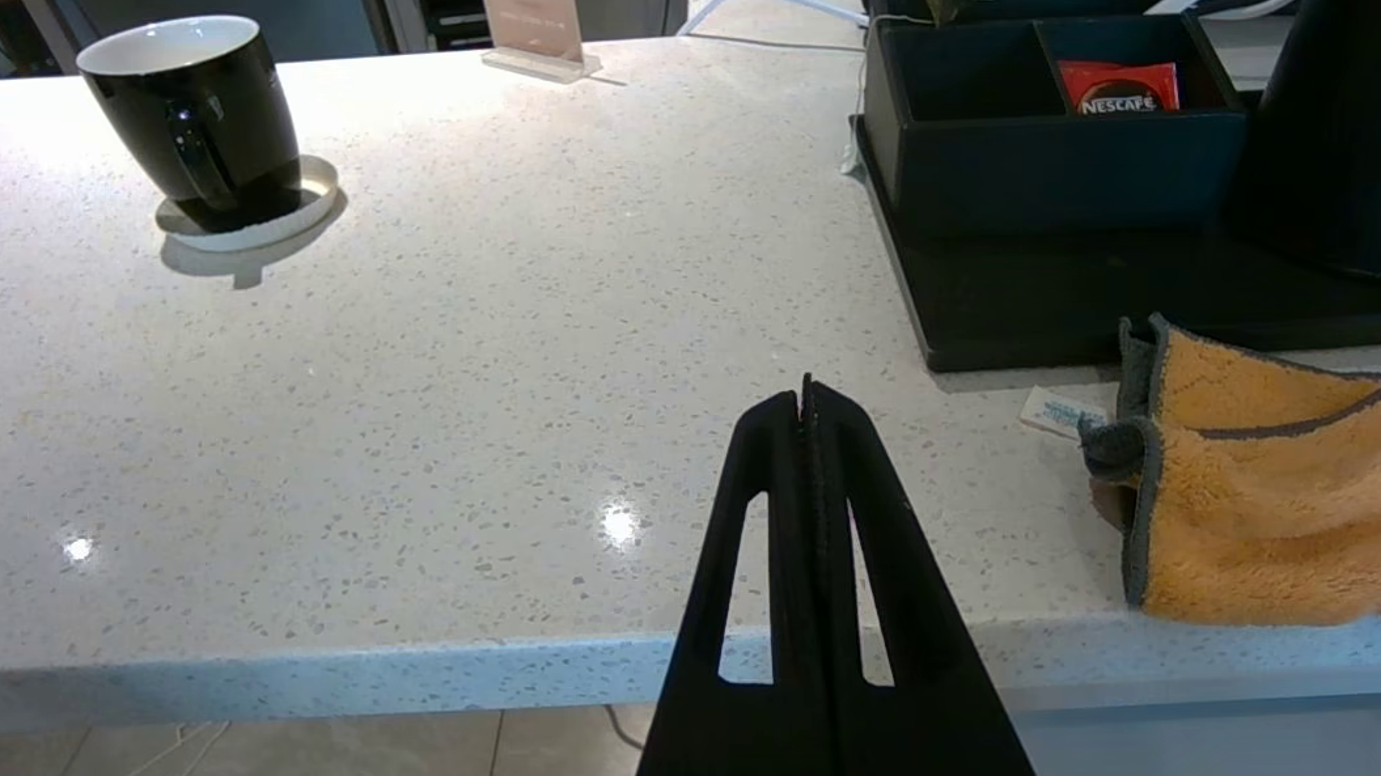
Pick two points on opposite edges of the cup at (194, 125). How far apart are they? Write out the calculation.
Real size ~ 8.2 cm
Edge pixels: (128, 148), (283, 96)
Size in pixels = sqrt((283 - 128)**2 + (148 - 96)**2) = 163 px
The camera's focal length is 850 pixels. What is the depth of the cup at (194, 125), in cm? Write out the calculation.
Depth = focal length * real size / size in pixels = 850 * 8.2 / 163 = 42.8 cm
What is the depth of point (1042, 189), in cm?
39.6
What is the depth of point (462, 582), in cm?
27.6
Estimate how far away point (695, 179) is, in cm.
46.7
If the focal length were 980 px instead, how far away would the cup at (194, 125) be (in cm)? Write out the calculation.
Depth = focal length * real size / size in pixels = 980 * 8.2 / 163 = 49.3 cm
